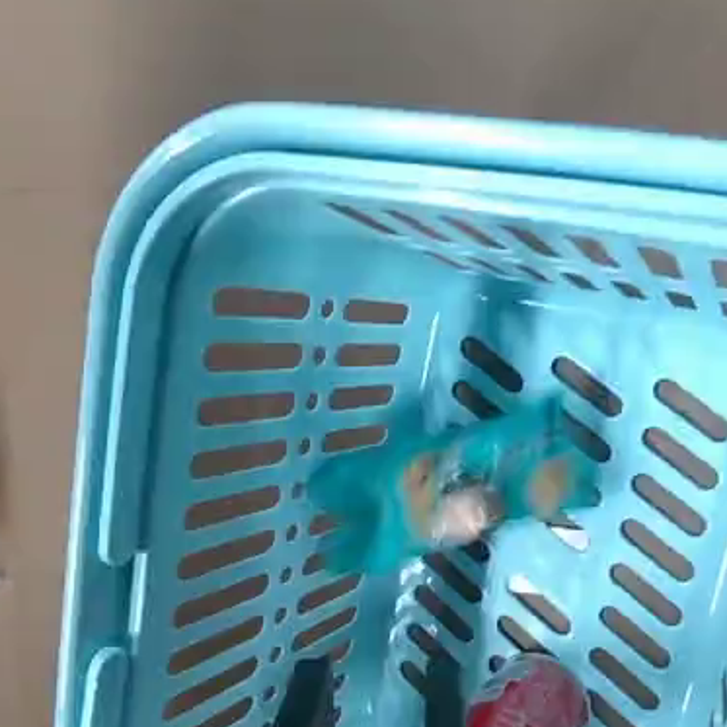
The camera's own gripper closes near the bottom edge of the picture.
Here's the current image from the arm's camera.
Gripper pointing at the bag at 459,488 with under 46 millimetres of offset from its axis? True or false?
true
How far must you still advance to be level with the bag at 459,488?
179 millimetres
